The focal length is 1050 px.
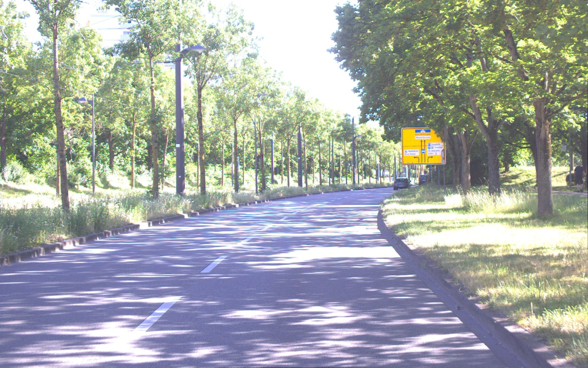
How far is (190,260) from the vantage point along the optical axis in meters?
17.7

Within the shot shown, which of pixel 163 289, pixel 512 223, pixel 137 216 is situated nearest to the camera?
pixel 163 289

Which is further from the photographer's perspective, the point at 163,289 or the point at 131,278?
the point at 131,278

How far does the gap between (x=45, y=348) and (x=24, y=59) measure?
38.9 m

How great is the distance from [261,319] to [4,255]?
24.1 feet

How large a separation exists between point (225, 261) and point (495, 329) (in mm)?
8217

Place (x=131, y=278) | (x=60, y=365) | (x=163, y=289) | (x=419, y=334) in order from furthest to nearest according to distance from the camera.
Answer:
(x=131, y=278) > (x=163, y=289) > (x=419, y=334) > (x=60, y=365)

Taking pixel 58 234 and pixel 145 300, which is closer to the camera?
pixel 145 300

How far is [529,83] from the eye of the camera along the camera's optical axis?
2546 cm

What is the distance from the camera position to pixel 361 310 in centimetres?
1145

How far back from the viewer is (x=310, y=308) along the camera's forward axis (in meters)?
11.5

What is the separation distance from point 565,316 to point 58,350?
14.6 ft

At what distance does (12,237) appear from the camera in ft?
56.7

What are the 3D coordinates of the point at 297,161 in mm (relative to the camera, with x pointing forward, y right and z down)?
(78570, 388, -1369)

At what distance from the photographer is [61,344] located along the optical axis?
910 centimetres

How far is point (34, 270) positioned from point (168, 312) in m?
5.31

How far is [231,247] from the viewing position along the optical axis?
20.9m

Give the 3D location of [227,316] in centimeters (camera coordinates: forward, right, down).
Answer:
(1100, -68, 141)

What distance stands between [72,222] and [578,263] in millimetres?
11655

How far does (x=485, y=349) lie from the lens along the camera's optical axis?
9017mm

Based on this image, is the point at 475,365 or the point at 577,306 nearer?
the point at 475,365

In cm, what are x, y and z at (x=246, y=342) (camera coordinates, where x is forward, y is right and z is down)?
(925, -40, 142)

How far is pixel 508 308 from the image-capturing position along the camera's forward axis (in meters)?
10.2
